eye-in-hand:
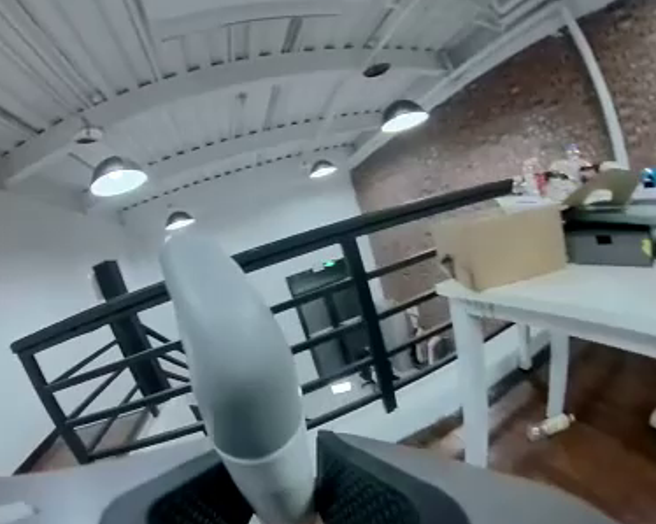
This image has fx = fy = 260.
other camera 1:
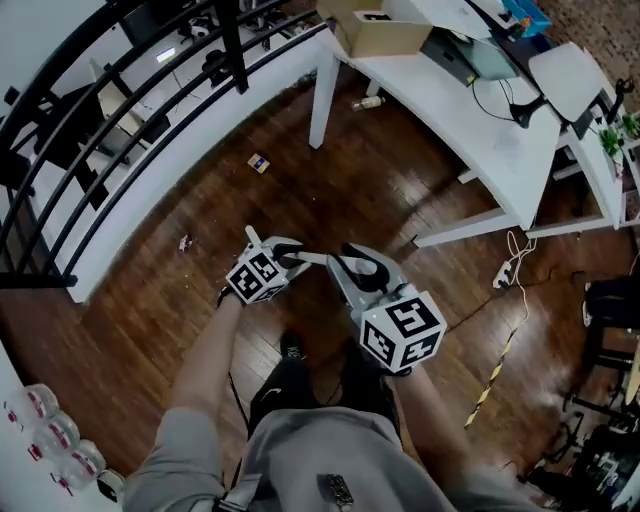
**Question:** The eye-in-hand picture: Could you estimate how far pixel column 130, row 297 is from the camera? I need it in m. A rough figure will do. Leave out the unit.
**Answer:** 0.8

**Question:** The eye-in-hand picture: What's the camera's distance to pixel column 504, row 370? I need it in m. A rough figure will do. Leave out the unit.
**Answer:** 1.3

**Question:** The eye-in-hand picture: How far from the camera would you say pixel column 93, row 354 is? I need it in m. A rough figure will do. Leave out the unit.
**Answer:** 1.1

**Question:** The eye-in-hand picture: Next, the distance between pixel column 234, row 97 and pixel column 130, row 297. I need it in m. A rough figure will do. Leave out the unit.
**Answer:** 3.3

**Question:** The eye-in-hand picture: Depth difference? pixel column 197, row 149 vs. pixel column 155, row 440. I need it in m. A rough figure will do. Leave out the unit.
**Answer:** 3.2

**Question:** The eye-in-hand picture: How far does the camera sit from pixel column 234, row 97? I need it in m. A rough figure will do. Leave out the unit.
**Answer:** 3.1

